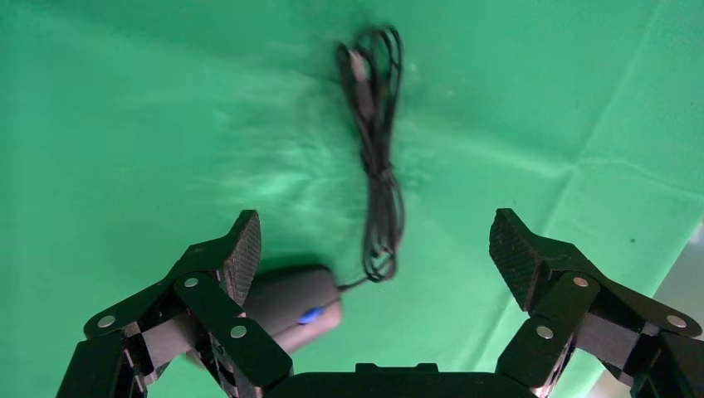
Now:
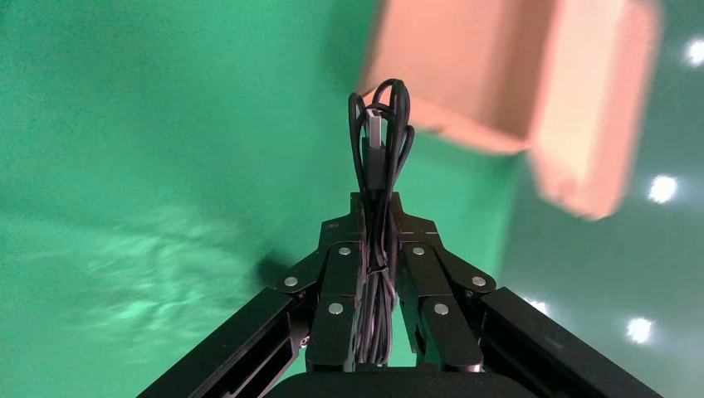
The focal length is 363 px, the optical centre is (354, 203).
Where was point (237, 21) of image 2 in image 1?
out of view
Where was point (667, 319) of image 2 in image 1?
out of view
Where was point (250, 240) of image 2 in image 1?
[419, 102]
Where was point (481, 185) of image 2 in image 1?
out of view
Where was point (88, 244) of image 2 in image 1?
[191, 106]
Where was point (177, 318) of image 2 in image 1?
[320, 216]
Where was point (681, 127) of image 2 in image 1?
out of view
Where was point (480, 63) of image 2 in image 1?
out of view
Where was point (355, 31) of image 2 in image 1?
out of view
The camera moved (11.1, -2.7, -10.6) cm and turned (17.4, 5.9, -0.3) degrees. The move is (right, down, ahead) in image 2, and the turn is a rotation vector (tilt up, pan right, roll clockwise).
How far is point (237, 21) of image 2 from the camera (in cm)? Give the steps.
In image 1: out of view, so can't triangulate
Depth by eye: about 31.8 cm
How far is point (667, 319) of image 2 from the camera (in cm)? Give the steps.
In image 1: out of view, so can't triangulate
Depth by eye: about 53.4 cm
